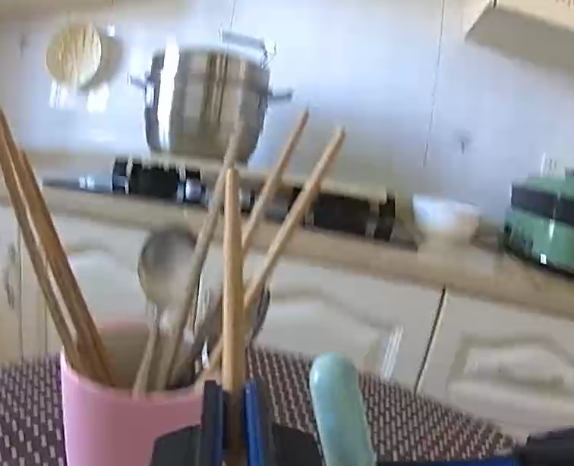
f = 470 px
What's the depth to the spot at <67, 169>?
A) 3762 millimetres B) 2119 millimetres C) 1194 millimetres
C

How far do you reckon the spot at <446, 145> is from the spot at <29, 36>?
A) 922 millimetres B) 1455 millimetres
B

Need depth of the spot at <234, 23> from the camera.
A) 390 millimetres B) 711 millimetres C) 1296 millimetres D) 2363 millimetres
C

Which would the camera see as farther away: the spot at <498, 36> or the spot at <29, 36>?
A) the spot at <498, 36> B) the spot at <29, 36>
B

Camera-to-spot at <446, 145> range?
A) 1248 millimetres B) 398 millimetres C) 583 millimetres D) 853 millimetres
A

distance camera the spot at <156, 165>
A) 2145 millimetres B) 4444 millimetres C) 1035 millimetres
C

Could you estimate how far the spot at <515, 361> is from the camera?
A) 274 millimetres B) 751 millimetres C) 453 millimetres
B

